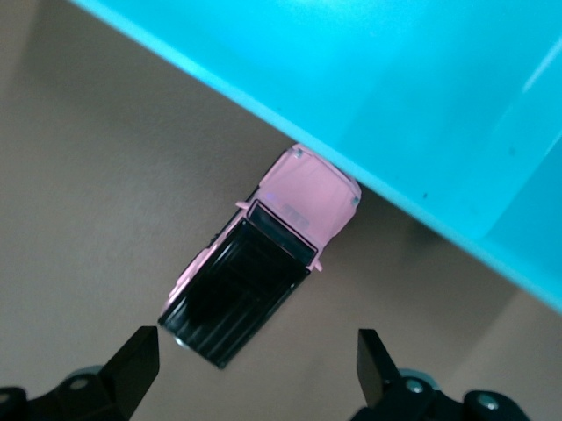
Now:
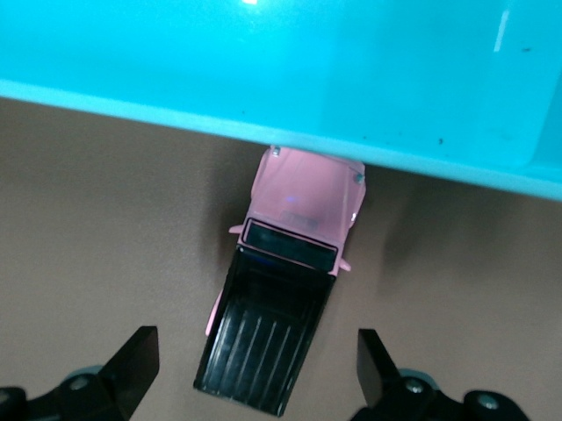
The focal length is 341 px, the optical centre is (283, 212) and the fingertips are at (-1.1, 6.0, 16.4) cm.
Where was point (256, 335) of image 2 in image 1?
[227, 296]
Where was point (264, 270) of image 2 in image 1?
[257, 246]
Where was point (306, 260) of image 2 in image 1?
[290, 250]
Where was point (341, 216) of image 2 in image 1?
[329, 225]
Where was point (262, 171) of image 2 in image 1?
[281, 165]
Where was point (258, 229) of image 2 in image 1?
[260, 211]
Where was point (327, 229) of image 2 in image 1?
[315, 232]
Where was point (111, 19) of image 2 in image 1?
out of view
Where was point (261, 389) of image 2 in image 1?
[214, 342]
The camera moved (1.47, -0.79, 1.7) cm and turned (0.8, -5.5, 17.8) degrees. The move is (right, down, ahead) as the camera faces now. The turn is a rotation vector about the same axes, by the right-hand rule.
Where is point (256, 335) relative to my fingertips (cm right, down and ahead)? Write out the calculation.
Same point in image 1: (227, 296)
Lens distortion: small
With the camera's turn undone = (227, 296) rotated by (-0.8, 5.5, -17.8) degrees = (288, 308)
Shift in x = 288 - 256 = 32 px
Pixels from centre = 288 - 283 = 5 px
Depth = (focal length · move right - pixels from centre · move ahead) / shift = (341 · 1.47 - 5 · 1.7) / 32 = (501.27 - 8.5) / 32 = 492.77 / 32 = 15.4 cm
Right of the camera = (x - centre x) · depth / focal length = (256 - 283) · 15.4 / 341 = -1.2 cm
Down from the camera = (y - centre y) · depth / focal length = (335 - 212) · 15.4 / 341 = 5.6 cm
From the fingertips = (right, down, depth) - fingertips = (-1.2, 5.6, 15.4) - (-1.1, 6.0, 16.4) = (-0.1, -0.4, -1.0) cm
Between the fingers? yes
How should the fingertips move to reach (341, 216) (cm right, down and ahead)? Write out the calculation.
Same point in image 1: (329, 225)
Lens distortion: small
With the camera's turn undone = (329, 225) rotated by (-0.8, 5.5, -17.8) degrees = (365, 210)
Shift in x = 365 - 341 = 24 px
Pixels from centre = 365 - 283 = 82 px
Depth = (focal length · move right - pixels from centre · move ahead) / shift = (341 · 1.47 - 82 · 1.7) / 24 = (501.27 - 139.4) / 24 = 361.87 / 24 = 15.1 cm
Right of the camera = (x - centre x) · depth / focal length = (341 - 283) · 15.1 / 341 = 2.6 cm
Down from the camera = (y - centre y) · depth / focal length = (216 - 212) · 15.1 / 341 = 0.2 cm
From the fingertips = (right, down, depth) - fingertips = (2.6, 0.2, 15.1) - (-1.1, 6.0, 16.4) = (3.7, -5.8, -1.3) cm
Between the fingers? no
